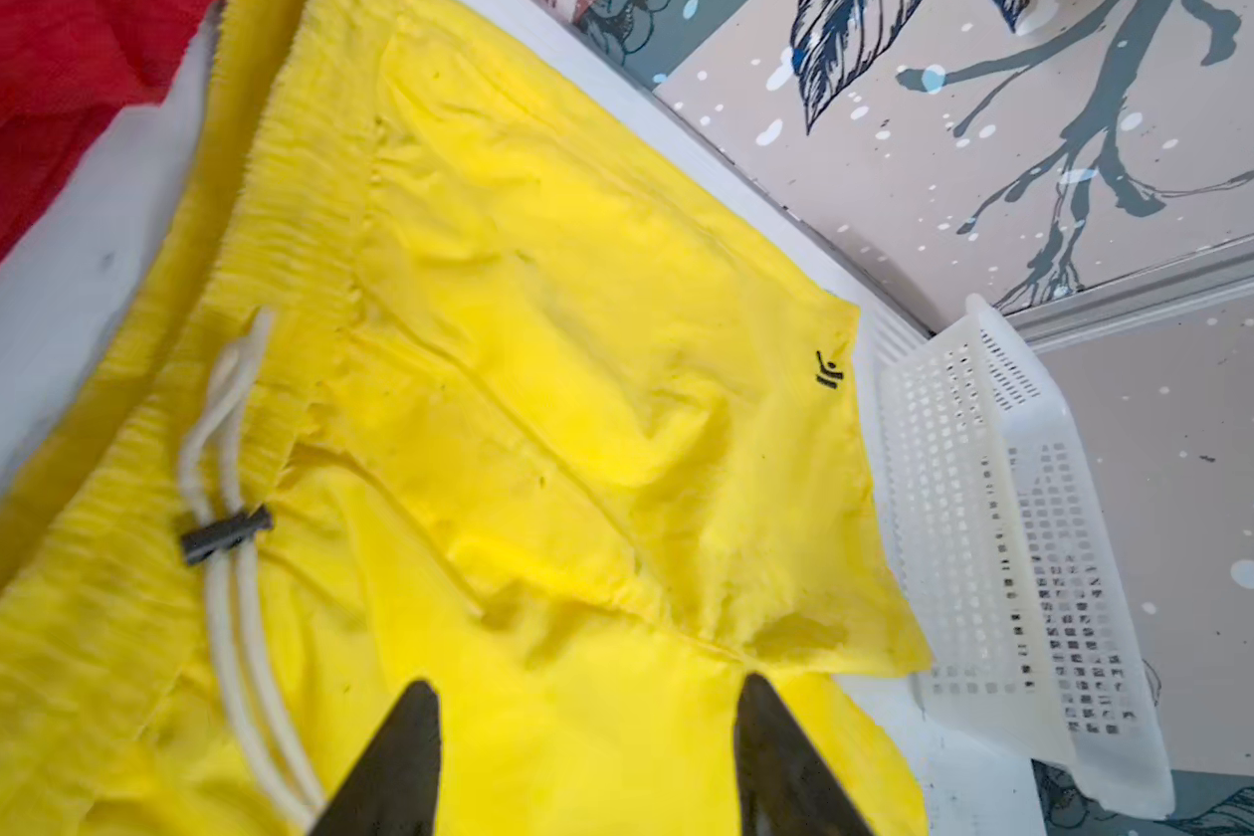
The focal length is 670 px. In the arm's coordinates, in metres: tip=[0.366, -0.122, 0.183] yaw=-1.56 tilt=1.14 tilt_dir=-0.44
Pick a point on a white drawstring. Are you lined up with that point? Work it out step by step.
White drawstring: pixel (232, 636)
Spot straight below the gripper: (231, 709)
Gap right in the image: about -0.004 m
Gap up in the image: about 0.016 m
Image right, in the arm's axes = (cos(yaw), sin(yaw)) = (cos(-1.56), sin(-1.56)) = (0.011, -1.000)
Image up, in the arm's axes = (-sin(yaw), cos(yaw)) = (1.000, 0.011)
Move = gap right * image right + gap up * image up = -0.004 * (0.011, -1.000) + 0.016 * (1.000, 0.011) = (0.016, 0.004) m
New position = tip + move = (0.366, -0.122) + (0.016, 0.004) = (0.382, -0.118) m
Distance to move = sqrt(0.016^2 + 0.004^2) = 0.016 m
Lined up (within 0.02 m)? 0.016 < 0.02, so yes
